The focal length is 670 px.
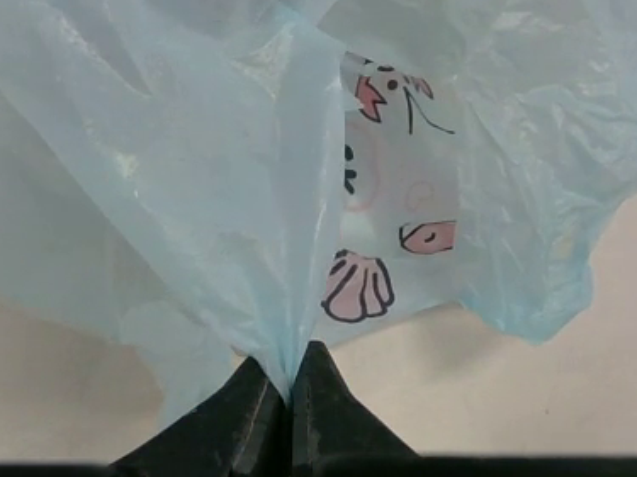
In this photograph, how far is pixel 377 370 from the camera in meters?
0.36

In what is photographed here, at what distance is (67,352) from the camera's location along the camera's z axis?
0.27 m

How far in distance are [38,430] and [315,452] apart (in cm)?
21.3

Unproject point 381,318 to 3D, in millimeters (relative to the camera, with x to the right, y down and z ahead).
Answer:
(35, 45, 368)

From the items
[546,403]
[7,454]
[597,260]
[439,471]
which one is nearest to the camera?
[439,471]

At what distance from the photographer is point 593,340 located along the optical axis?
1.570 feet

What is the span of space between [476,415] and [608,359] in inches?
5.95

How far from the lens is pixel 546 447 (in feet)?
1.35

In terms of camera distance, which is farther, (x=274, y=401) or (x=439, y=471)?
(x=274, y=401)

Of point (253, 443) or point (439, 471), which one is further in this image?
point (253, 443)

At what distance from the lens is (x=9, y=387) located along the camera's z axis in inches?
10.14

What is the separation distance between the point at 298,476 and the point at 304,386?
0.04m

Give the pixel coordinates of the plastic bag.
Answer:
(208, 114)

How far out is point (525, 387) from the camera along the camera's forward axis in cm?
42.1

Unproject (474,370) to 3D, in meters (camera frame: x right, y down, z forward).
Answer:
(0.096, 0.081, 0.403)

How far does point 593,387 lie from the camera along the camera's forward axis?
459 millimetres

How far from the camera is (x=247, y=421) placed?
9.4 cm

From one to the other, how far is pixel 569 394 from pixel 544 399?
0.03 m
